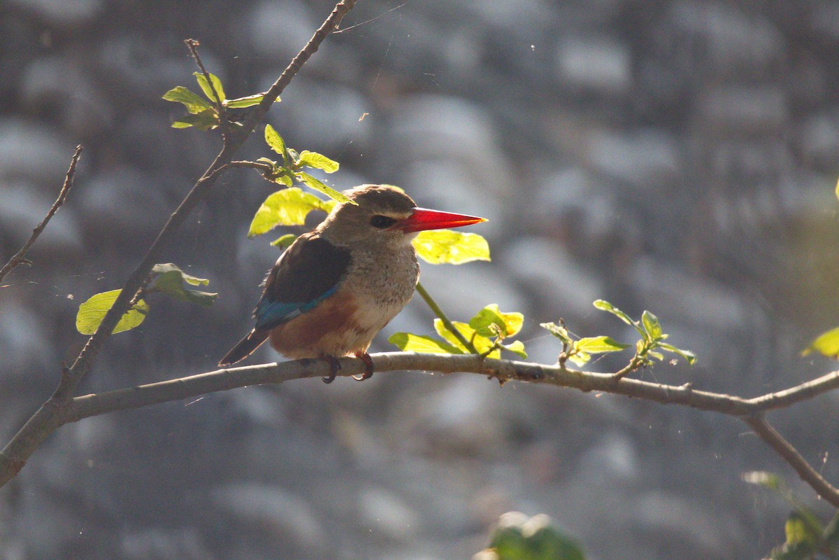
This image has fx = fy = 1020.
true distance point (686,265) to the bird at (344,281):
21.9 cm
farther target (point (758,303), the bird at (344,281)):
Point (758,303)
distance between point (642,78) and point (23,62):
35.5 cm
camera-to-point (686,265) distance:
58.7 cm
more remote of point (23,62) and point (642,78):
Point (642,78)
